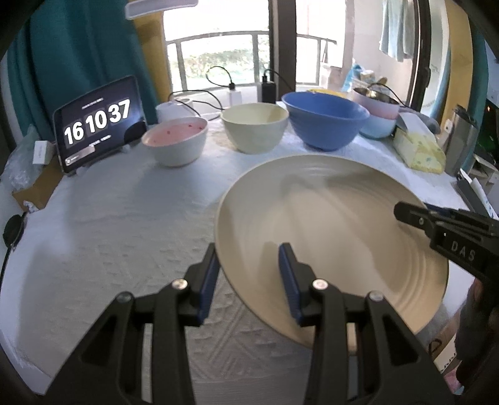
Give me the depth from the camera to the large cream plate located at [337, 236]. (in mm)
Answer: Close to 157 mm.
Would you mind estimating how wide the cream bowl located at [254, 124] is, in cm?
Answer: Somewhere near 10.0 cm.
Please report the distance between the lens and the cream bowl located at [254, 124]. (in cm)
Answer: That's 26.6 cm.
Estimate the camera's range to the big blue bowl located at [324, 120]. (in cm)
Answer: I'd estimate 25.2 cm.
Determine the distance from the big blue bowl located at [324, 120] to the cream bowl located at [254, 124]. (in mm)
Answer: That's roughly 106 mm.
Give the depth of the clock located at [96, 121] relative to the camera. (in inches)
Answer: Maybe 12.4 in.
